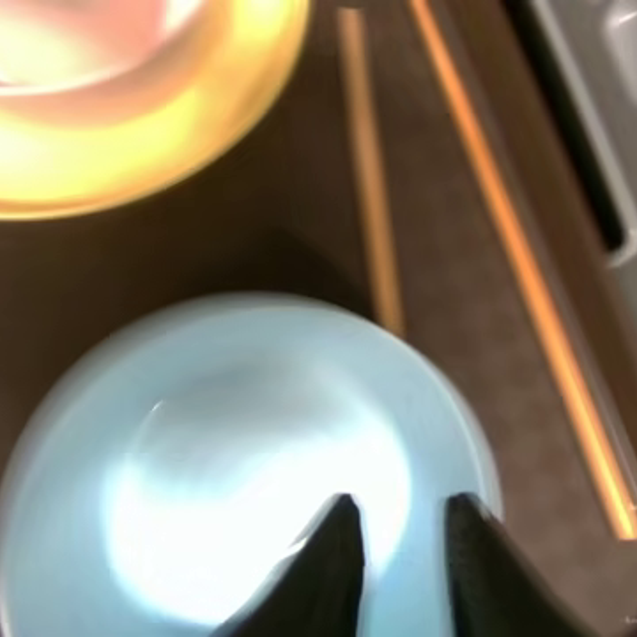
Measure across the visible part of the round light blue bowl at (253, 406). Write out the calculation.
Actual size ~ 16.0 cm
Opposite edges: (9, 465), (492, 465)
Size in pixels = 492 - 9 = 483 px
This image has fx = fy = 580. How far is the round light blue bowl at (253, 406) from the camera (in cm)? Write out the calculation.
Depth = focal length * actual size / size in pixels = 580 * 16.0 / 483 = 19.2 cm
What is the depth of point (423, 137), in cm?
22.8
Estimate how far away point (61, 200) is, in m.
0.18
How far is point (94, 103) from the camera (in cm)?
18.7
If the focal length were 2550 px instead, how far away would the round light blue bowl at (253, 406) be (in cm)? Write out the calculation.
Depth = focal length * actual size / size in pixels = 2550 * 16.0 / 483 = 84.5 cm
